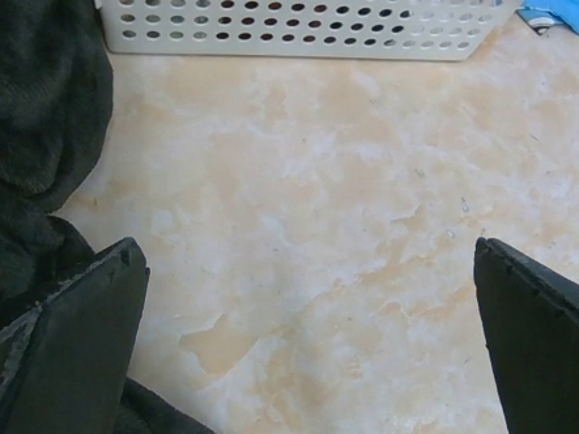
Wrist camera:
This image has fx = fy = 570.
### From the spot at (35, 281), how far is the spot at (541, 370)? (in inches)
8.6

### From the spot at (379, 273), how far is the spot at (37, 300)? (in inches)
10.6

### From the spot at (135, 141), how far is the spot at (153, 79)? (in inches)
1.9

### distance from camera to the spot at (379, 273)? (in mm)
350

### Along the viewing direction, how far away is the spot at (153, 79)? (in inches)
14.6

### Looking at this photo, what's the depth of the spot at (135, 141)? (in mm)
353

